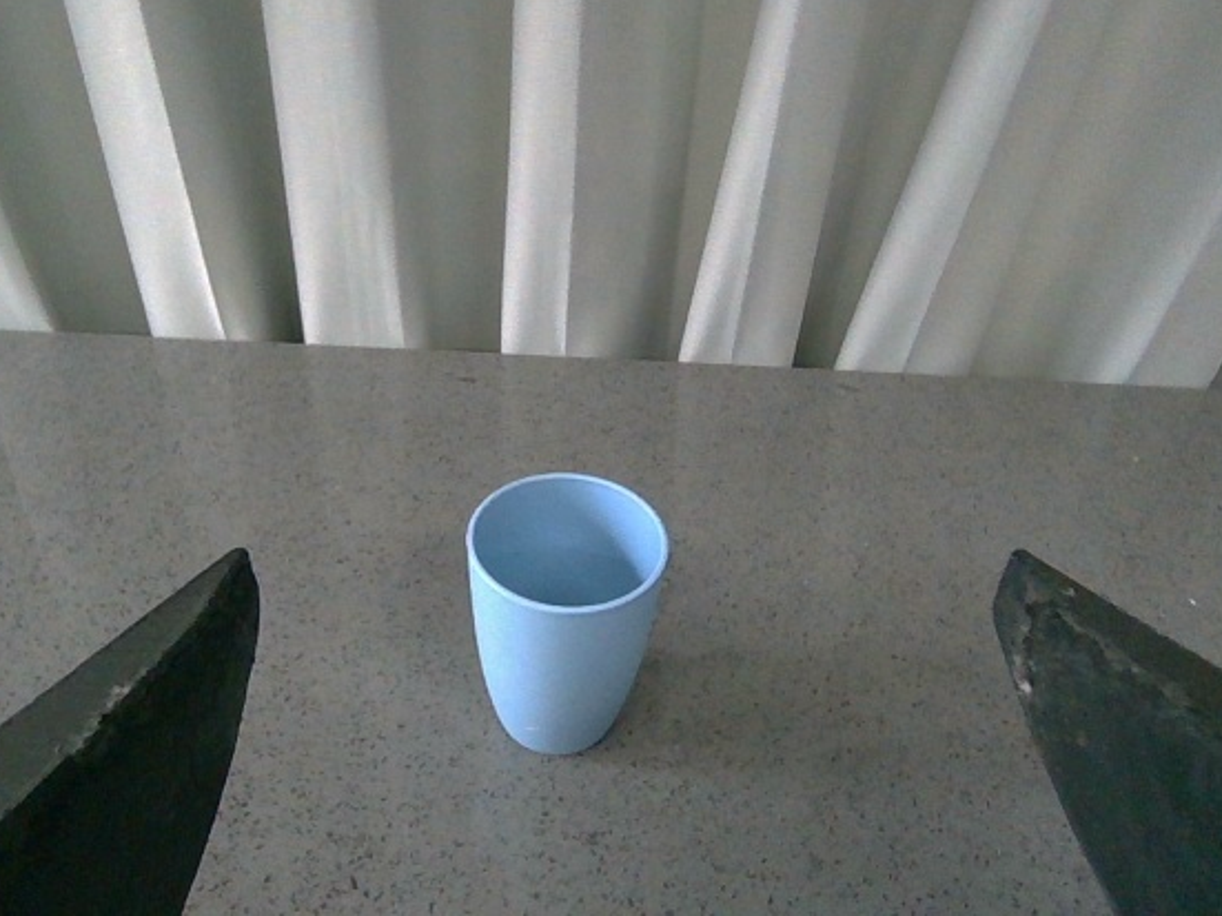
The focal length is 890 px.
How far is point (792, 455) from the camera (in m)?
0.570
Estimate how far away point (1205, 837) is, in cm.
7.3
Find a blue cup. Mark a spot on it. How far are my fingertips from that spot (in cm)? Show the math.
Where the fingertips would meet: at (613, 585), depth ~ 10.2 cm
Blue cup: at (568, 548), depth ~ 39.2 cm
Forward = object depth - fingertip depth = 39.2 - 10.2 = 29.0 cm
Right of the fingertips ~ 0.6 cm
Down from the fingertips ~ 4.5 cm
Straight-line distance = sqrt(forward**2 + right**2 + down**2) = sqrt(29.0**2 + 0.6**2 + 4.5**2) = 29.4 cm
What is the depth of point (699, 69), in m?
0.585
